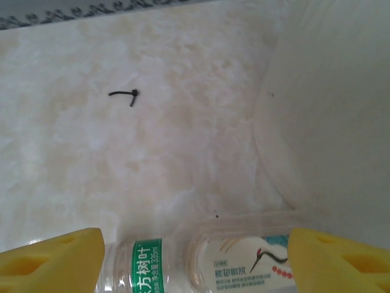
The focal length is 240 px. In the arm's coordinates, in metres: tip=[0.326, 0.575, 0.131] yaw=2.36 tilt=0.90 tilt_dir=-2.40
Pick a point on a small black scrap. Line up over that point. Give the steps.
Small black scrap: pixel (125, 93)
Spot straight below the gripper: (186, 253)
Error right in the image ≈ -0.066 m
Error up in the image ≈ 0.153 m
Image right, in the arm's axes = (cos(yaw), sin(yaw)) = (cos(2.36), sin(2.36)) = (-0.710, 0.704)
Image up, in the arm's axes = (-sin(yaw), cos(yaw)) = (-0.704, -0.710)
Move = error right × image right + error up × image up = -0.066 × (-0.710, 0.704) + 0.153 × (-0.704, -0.710) = (-0.061, -0.155) m
New position = tip + move = (0.326, 0.575) + (-0.061, -0.155) = (0.265, 0.420) m
Length of the move = √((-0.061)² + (-0.155)²) = 0.167 m
Lined up to begin with (within 0.02 m)? 0.167 ≥ 0.02, so no
